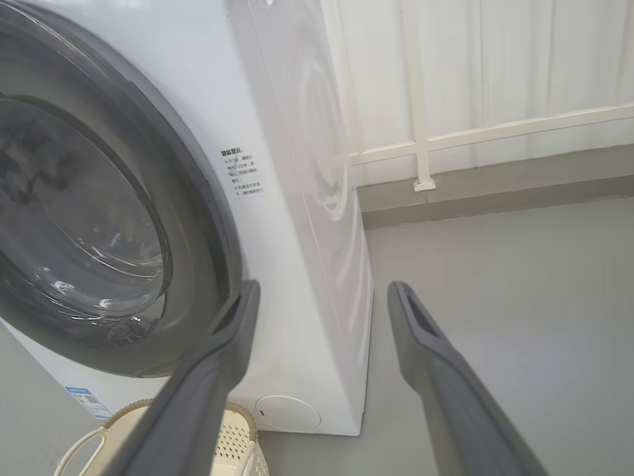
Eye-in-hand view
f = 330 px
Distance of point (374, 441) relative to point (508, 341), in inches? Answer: Around 13.3 inches
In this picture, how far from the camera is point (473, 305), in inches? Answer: Around 29.5 inches
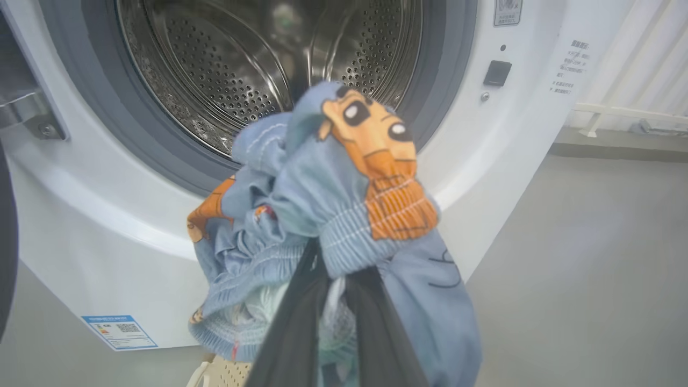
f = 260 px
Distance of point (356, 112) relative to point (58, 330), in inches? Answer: Around 26.8 inches
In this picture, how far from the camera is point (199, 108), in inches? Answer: Around 18.2 inches
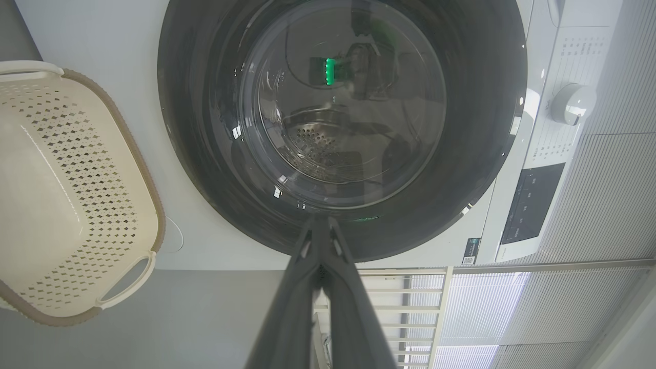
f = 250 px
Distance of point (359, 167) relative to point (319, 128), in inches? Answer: Around 3.6 inches
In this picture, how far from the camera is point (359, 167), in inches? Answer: Around 16.4 inches
